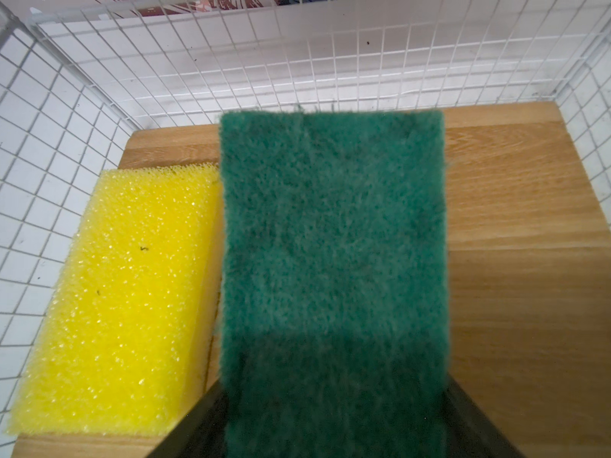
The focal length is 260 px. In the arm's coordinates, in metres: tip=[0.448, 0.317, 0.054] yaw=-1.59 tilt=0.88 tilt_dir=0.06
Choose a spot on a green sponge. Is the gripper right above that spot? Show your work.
Green sponge: pixel (333, 238)
Going straight down, the gripper lands at: (332, 372)
Gap right in the image ≈ 0.003 m
Gap up in the image ≈ 0.035 m
Image right, in the arm's axes = (cos(yaw), sin(yaw)) = (cos(-1.59), sin(-1.59)) = (-0.019, -1.000)
Image up, in the arm's axes = (-sin(yaw), cos(yaw)) = (1.000, -0.019)
Move = gap right × image right + gap up × image up = 0.003 × (-0.019, -1.000) + 0.035 × (1.000, -0.019) = (0.035, -0.004) m
Target = tip + move = (0.448, 0.317) + (0.035, -0.004) = (0.483, 0.313) m
Length of the move = √(0.035² + (-0.004)²) = 0.035 m
Lined up (within 0.02 m)? 0.035 ≥ 0.02, so no
